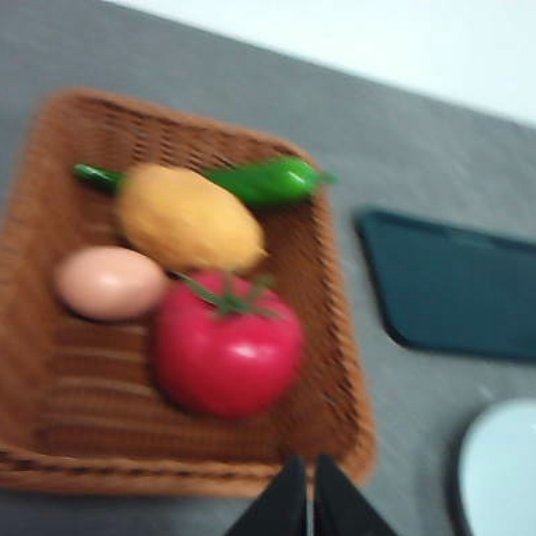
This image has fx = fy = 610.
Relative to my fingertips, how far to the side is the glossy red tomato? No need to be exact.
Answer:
Left by 4 cm
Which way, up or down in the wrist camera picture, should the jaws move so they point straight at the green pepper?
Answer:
Up
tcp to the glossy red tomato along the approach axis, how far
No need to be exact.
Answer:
17 cm
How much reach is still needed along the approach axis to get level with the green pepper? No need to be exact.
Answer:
33 cm
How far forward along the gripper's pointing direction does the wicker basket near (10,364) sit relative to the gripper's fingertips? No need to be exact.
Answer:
16 cm
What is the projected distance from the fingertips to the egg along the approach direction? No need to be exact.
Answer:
22 cm
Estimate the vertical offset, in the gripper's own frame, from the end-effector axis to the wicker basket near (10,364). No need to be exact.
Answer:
Down by 5 cm
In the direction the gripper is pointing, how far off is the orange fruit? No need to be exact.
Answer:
26 cm
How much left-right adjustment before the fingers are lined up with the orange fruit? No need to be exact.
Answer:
Left by 7 cm
